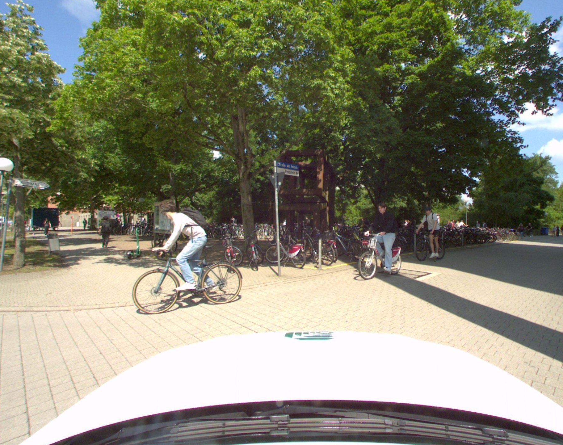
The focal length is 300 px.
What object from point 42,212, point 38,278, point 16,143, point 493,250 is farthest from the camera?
point 42,212

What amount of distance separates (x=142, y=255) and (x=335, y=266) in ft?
25.5

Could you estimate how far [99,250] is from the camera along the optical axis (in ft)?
47.6

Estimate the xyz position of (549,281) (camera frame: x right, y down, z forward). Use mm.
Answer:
(6542, 1406, 6786)

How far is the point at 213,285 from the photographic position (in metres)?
5.31

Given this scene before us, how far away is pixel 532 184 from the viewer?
149 feet

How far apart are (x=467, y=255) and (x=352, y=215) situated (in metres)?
24.9

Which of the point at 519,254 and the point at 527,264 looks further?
the point at 519,254

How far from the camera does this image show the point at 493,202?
39330 mm

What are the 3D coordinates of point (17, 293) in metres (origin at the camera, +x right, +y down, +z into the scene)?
(-5.14, 1.37, 6.36)

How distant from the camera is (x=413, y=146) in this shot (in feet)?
40.5

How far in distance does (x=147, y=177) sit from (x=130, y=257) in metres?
7.97

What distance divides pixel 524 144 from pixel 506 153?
184cm

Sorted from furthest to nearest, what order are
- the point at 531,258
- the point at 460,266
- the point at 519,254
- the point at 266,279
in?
the point at 519,254 → the point at 531,258 → the point at 460,266 → the point at 266,279

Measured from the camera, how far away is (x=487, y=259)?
10679mm

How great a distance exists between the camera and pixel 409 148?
41.5ft

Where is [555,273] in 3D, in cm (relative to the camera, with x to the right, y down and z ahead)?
(772, 141, 782)

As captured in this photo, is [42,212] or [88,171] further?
[42,212]

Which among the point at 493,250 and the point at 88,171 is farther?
the point at 88,171

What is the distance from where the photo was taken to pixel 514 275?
296 inches

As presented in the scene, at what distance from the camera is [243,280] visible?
708cm

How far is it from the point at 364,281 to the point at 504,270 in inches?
197

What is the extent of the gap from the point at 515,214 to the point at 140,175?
44447 millimetres
